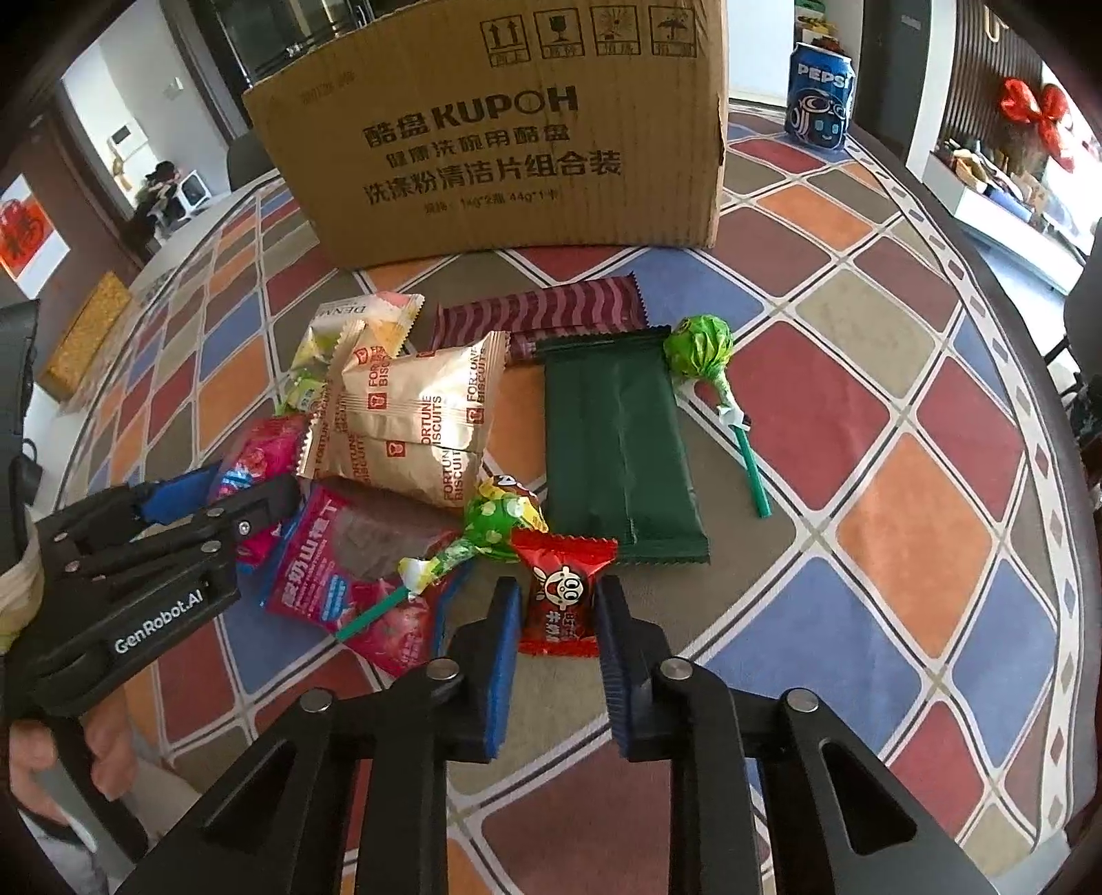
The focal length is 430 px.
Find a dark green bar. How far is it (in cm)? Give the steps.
Location: (620, 448)
Edges: (546, 460), (684, 445)
Size in pixels = √((684 − 546)² + (460 − 445)²) = 139 px
Physical size ≈ 4.6 cm
Distance from the camera = focal length × physical size ÷ size in pixels = 430 × 4.6 ÷ 139 = 14.2 cm
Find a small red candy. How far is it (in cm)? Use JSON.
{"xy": [562, 593], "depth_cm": 11.2}
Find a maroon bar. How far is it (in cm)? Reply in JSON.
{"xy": [545, 310], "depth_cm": 17.2}
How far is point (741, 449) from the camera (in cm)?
13.5
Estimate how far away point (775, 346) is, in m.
0.16
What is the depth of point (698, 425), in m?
0.15
